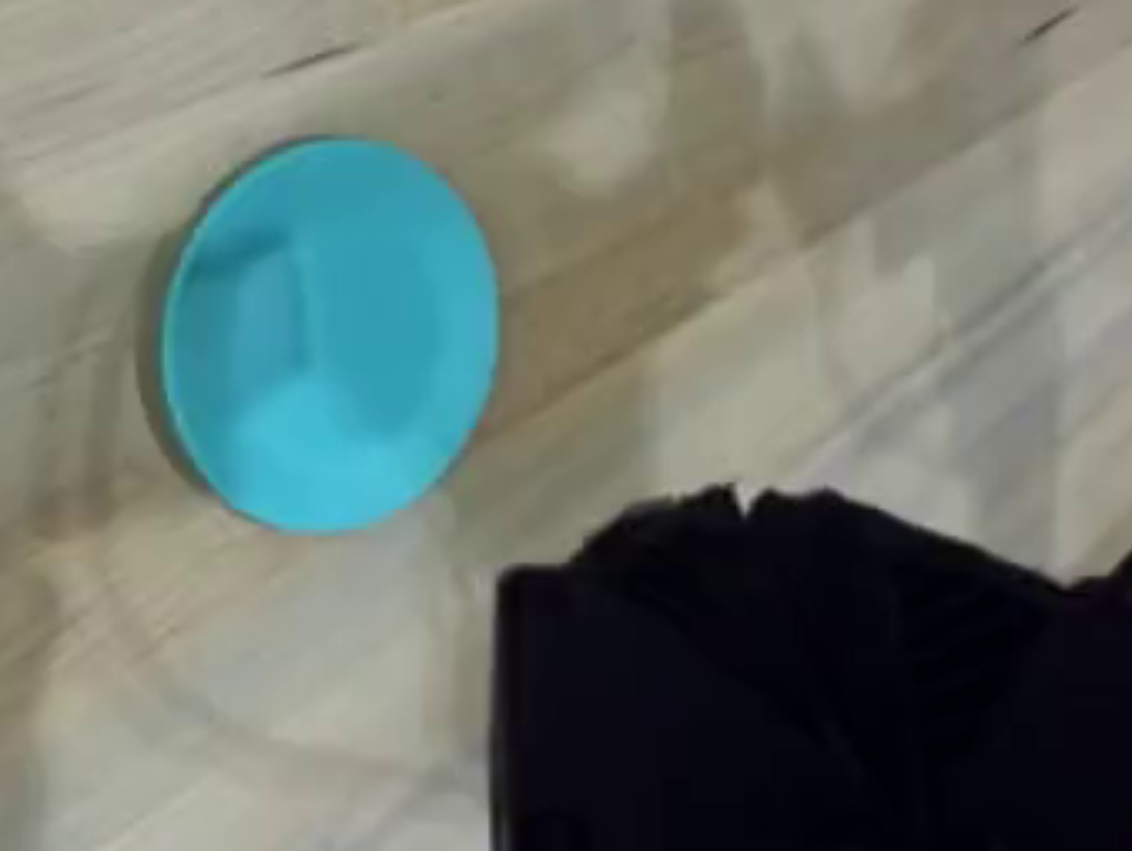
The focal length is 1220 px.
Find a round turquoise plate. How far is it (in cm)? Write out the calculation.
Position in the image: (329, 309)
Opposite edges: (329, 142), (329, 531)
Apparent size = 531 - 142 = 389 px
Physical size ≈ 11.4 cm
Depth = focal length * physical size / apparent size = 1220 * 11.4 / 389 = 35.8 cm
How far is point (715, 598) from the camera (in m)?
0.165
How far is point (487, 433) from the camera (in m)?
0.411
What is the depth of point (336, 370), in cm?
36.3
